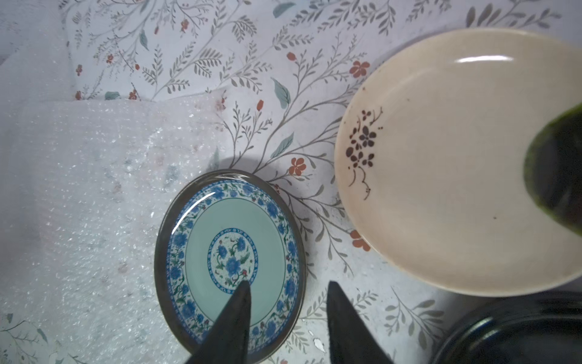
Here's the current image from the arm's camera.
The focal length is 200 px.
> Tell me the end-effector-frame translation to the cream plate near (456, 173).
Right by 11.4 cm / up by 2.9 cm / forward by 6.4 cm
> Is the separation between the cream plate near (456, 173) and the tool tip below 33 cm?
Yes
